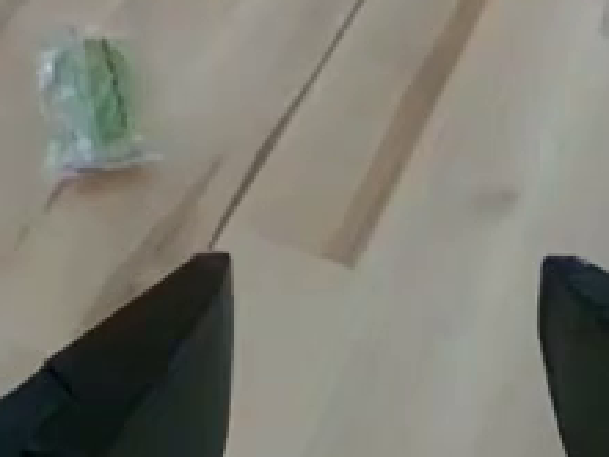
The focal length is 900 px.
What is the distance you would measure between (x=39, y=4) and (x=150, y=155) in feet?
0.300

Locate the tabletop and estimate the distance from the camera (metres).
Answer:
[329,130], 0.306 metres

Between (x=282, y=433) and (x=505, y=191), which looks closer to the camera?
(x=282, y=433)

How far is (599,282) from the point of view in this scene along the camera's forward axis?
98 millimetres

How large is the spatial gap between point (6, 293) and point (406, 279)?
12.0cm

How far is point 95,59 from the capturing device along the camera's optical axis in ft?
1.022

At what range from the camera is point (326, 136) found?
0.304 m

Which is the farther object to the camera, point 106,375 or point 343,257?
point 343,257

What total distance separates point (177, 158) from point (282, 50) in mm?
61

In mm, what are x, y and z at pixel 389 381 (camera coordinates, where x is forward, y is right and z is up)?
(254, 24, -42)

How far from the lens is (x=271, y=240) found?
28.0 centimetres

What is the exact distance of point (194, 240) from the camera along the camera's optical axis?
11.04 inches

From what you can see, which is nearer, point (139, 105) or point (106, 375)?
point (106, 375)

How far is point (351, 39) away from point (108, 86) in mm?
92

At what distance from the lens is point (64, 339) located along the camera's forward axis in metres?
0.262

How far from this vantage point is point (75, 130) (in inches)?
11.75

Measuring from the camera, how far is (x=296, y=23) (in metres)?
0.335

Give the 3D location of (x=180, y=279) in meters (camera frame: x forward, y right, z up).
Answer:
(0.098, -0.013, -0.005)
